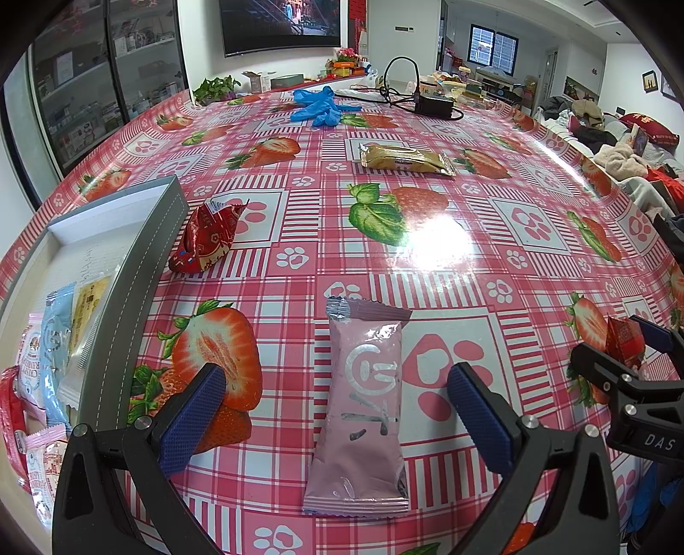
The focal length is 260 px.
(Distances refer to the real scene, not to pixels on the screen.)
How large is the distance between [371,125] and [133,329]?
357mm

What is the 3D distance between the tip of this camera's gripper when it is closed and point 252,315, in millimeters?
48

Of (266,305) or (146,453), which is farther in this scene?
(266,305)

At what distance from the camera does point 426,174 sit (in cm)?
22.3

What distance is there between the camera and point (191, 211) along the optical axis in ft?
0.62

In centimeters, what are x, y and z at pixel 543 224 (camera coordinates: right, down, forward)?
(19.5, -6.2, 18.4)

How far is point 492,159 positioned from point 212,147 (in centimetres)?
37.0

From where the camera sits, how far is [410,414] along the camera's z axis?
0.10 metres

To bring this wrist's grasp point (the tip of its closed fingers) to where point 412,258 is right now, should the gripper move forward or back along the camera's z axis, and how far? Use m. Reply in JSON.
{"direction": "forward", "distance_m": 0.023}

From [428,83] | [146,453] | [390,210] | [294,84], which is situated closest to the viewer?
[146,453]

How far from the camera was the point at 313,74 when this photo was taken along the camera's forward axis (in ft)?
7.21

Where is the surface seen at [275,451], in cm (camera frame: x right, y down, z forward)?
(-2.4, 6.6, 9.1)

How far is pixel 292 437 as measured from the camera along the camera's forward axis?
3.73 inches

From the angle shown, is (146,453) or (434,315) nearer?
(146,453)

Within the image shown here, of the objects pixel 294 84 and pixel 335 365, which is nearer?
pixel 335 365

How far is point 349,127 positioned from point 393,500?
374mm

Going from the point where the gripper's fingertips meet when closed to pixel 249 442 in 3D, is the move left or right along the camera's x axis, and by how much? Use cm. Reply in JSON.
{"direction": "left", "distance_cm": 3.6}

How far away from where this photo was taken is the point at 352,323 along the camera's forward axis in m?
0.11

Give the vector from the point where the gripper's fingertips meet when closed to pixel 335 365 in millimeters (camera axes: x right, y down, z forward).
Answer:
(0, -5, -28)

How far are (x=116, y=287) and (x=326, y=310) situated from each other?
0.11 metres

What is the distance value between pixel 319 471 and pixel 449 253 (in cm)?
14.4

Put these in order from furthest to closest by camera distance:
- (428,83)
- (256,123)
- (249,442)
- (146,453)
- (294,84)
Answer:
(294,84), (428,83), (256,123), (249,442), (146,453)

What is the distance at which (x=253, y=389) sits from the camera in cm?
10.7

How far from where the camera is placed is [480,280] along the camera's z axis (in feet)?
0.47

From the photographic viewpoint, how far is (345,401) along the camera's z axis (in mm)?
94

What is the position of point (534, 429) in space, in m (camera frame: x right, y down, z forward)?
(0.059, 0.041, 0.053)

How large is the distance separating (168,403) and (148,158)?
1.358 ft
